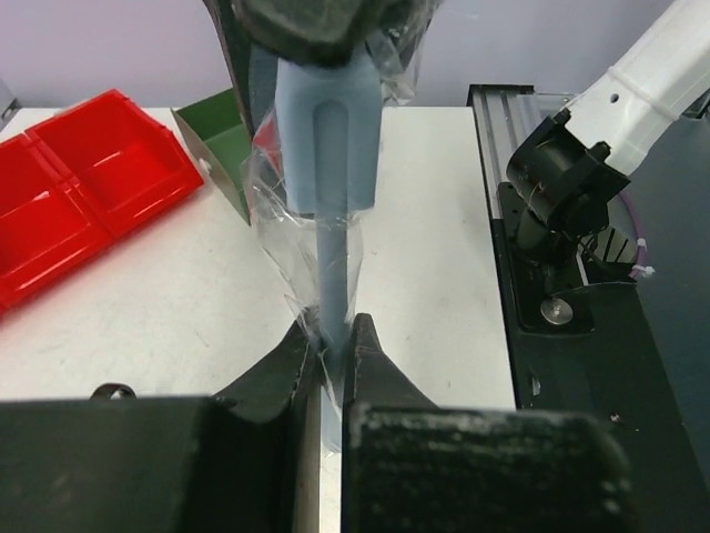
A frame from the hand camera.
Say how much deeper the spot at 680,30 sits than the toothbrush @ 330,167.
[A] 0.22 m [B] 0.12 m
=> A
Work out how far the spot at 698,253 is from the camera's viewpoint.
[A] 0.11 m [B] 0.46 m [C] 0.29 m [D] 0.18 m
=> B
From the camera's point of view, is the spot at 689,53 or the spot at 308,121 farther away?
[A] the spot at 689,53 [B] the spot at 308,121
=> A
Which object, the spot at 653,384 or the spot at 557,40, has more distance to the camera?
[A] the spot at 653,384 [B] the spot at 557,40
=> B
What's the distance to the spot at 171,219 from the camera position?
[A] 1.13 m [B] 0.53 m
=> B
